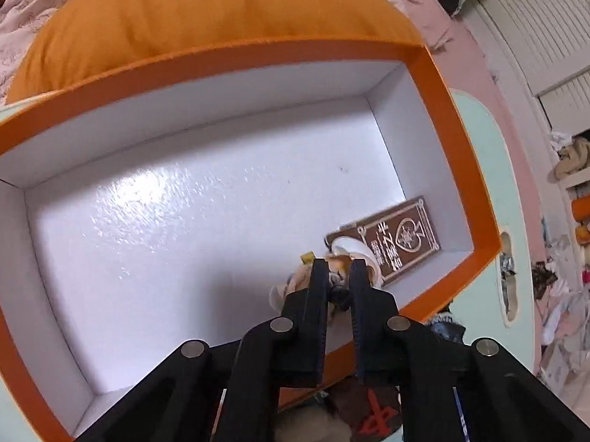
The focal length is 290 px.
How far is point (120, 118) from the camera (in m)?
0.098
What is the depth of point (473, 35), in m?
0.896
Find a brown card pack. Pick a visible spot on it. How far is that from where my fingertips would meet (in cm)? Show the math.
Where the fingertips would meet: at (334, 270), depth: about 13.1 cm
Brown card pack: at (400, 236), depth: about 16.8 cm
Ahead = object depth - fingertip depth = 16.8 - 13.1 = 3.7 cm
Right of the fingertips: about 3.9 cm
Down from the fingertips: about -1.1 cm
Straight-line distance = sqrt(ahead^2 + right^2 + down^2) = sqrt(3.7^2 + 3.9^2 + (-1.1)^2) = 5.5 cm
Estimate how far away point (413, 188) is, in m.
0.187
